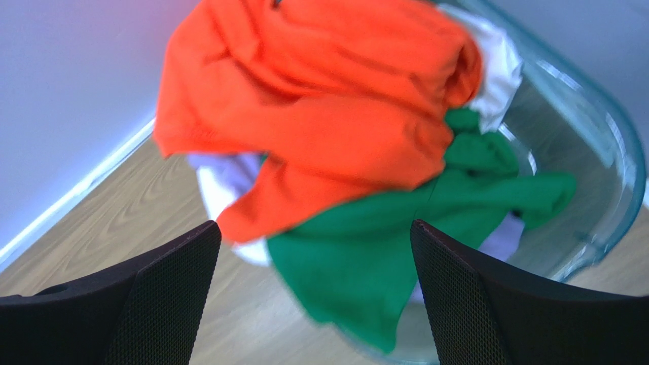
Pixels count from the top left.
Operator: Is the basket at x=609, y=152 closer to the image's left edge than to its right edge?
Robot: No
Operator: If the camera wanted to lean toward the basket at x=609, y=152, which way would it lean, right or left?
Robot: Right
